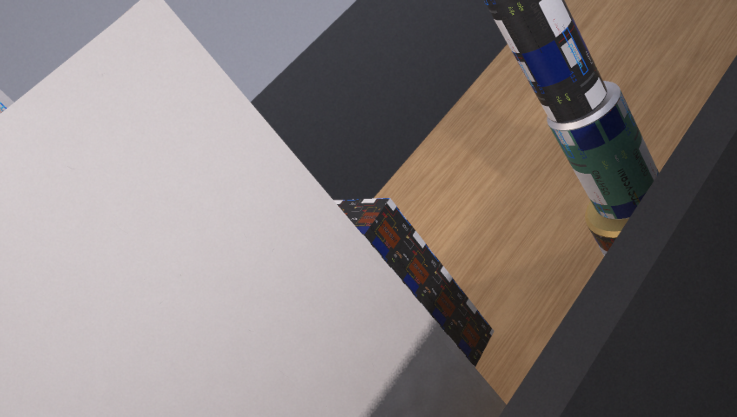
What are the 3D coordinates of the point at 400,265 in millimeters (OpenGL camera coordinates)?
(30, -54, -555)

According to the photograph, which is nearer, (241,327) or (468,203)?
(241,327)

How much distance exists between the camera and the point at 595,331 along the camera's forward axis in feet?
0.676

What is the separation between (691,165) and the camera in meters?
0.236

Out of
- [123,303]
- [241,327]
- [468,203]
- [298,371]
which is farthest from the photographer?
[468,203]

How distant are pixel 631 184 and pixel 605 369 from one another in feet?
1.195

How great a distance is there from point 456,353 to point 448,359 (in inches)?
0.57

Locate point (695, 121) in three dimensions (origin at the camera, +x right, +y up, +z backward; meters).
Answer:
(0.143, 0.038, -0.253)

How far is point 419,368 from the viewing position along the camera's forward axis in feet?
1.526

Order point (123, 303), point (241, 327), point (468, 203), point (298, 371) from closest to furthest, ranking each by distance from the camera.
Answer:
point (123, 303) < point (241, 327) < point (298, 371) < point (468, 203)

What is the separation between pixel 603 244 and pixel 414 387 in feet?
0.816

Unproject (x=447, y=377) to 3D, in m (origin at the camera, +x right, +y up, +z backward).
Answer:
(0.066, -0.141, -0.485)

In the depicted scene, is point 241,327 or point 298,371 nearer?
point 241,327

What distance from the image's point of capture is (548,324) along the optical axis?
0.607 meters

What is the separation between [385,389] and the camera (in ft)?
1.457

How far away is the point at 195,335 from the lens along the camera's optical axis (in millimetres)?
352

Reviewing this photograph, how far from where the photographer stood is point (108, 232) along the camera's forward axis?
0.320 meters

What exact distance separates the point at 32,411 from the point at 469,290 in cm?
51.3

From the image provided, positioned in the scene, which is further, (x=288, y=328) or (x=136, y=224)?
(x=288, y=328)

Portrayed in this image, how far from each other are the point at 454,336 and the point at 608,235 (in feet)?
0.599

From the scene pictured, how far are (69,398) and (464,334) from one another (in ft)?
1.314

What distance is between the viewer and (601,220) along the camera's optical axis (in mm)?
570

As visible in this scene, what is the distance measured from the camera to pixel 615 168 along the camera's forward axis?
0.513m
